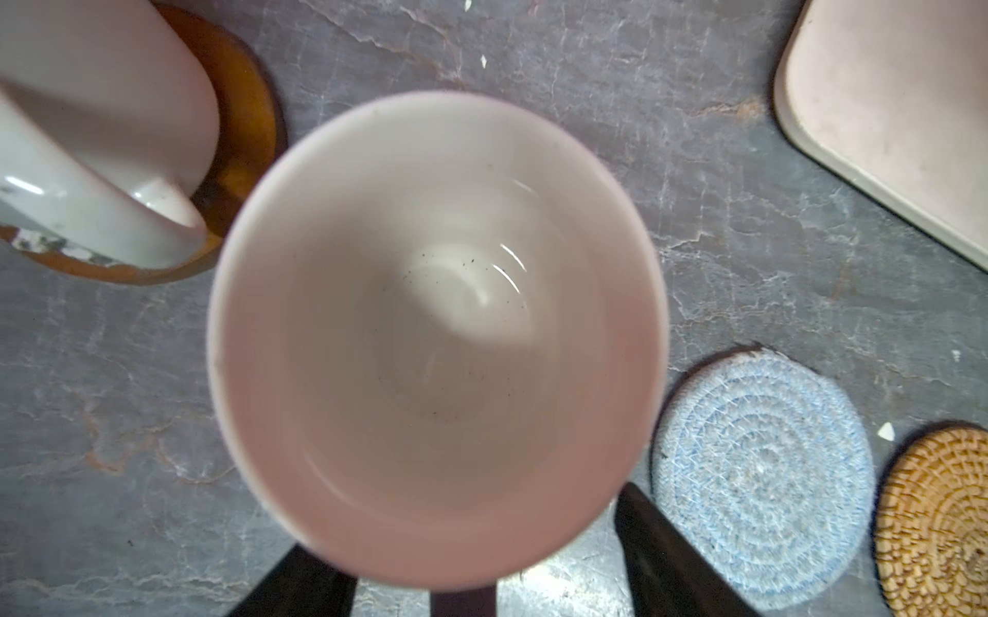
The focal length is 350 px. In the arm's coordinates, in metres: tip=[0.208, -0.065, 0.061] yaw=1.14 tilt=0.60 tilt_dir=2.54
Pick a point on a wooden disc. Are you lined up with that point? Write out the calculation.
Wooden disc: at (251, 135)
Where the gripper would land if it went straight down: (487, 507)
Gap right in the picture: about -0.092 m
Gap up in the picture: about 0.122 m
Picture right, in the arm's axes = (cos(yaw), sin(yaw)) = (cos(1.14), sin(1.14)) = (0.418, 0.909)
Picture up, in the arm's axes = (-sin(yaw), cos(yaw)) = (-0.909, 0.418)
Move = gap right * picture right + gap up * picture up = -0.092 * (0.418, 0.909) + 0.122 * (-0.909, 0.418) = (-0.149, -0.033) m
Target = tip + move = (0.208, -0.065) + (-0.149, -0.033) = (0.059, -0.098) m
Length of the move = sqrt((-0.149)^2 + (-0.033)^2) = 0.153 m
Lined up (within 0.02 m)? 0.153 >= 0.02, so no
